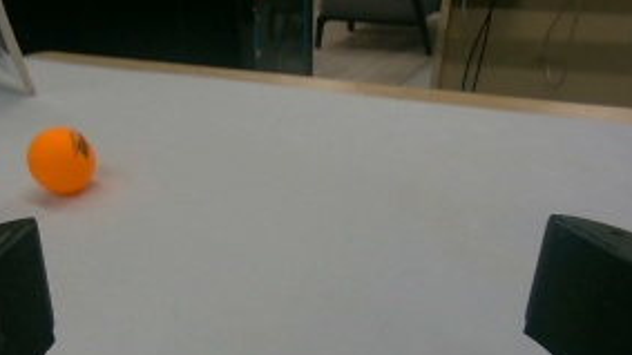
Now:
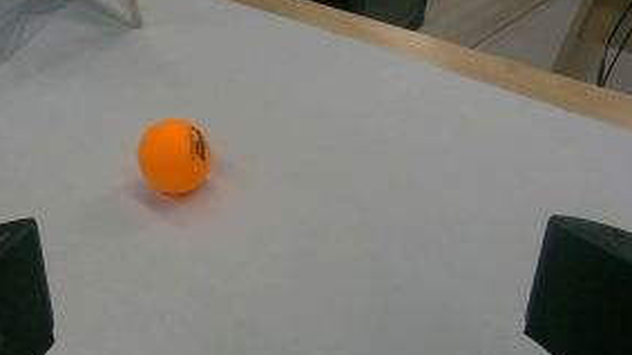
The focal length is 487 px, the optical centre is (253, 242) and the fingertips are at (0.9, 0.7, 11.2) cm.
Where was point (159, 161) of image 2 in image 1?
[45, 162]
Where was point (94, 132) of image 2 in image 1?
out of view
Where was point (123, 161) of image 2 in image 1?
[19, 182]
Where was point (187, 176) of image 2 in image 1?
[74, 174]
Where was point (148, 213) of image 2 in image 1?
[41, 210]
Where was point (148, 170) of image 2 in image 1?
[37, 173]
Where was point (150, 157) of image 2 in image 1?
[37, 160]
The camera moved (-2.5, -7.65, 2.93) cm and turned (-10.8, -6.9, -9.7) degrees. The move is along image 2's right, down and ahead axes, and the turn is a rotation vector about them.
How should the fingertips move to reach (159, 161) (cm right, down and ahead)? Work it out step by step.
Same point in image 1: (45, 162)
Lens distortion: small
Corrected for the turn = (45, 162) rotated by (10.8, 6.9, 9.7) degrees = (126, 39)
Disparity in y = 39 − 161 = -122 px
Pixels from centre = 39 − 242 = -203 px
Depth = (focal length × move down − pixels from centre × move ahead) ÷ disparity = (487 × (-7.65) − (-203) × 2.93) ÷ (-122) = (-3725.55 − (-594.79)) ÷ (-122) = -3130.76 ÷ (-122) = 25.7 cm
Right of the camera = (x − centre x) × depth ÷ focal length = (159 − 253) × 25.7 ÷ 487 = -5.0 cm
Down from the camera = (y − centre y) × depth ÷ focal length = (161 − 242) × 25.7 ÷ 487 = -4.3 cm
Offset = (right, down, depth) − fingertips = (-5.0, -4.3, 25.7) − (0.9, 0.7, 11.2) = (-5.9, -5.0, 14.5) cm
Between the fingers? no
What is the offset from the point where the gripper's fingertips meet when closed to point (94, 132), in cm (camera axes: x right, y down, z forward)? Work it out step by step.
Same point in image 1: out of view, so can't triangulate
Depth ≈ 32.2 cm
Right of the camera = (x − centre x) × depth ÷ focal length = (94 − 253) × 32.2 ÷ 487 = -10.5 cm
Down from the camera = (y − centre y) × depth ÷ focal length = (132 − 242) × 32.2 ÷ 487 = -7.3 cm
Offset = (right, down, depth) − fingertips = (-10.5, -7.3, 32.2) − (0.9, 0.7, 11.2) = (-11.4, -8.0, 21.0) cm
Between the fingers? no
